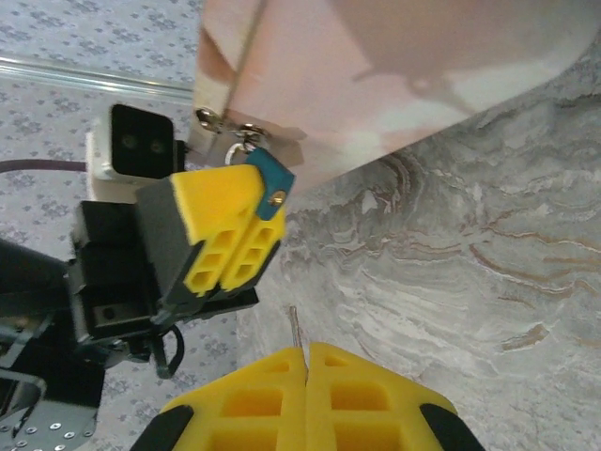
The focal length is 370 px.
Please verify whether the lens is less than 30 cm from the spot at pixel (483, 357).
Yes
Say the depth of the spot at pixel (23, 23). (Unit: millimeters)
It's 648 mm away.
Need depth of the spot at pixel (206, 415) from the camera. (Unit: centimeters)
About 6.1 cm from the camera.
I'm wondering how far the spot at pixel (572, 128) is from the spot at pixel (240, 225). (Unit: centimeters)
About 13.9 cm.
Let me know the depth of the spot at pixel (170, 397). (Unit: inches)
Estimated at 28.4 in.
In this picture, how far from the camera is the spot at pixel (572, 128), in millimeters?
Depth: 141 mm.
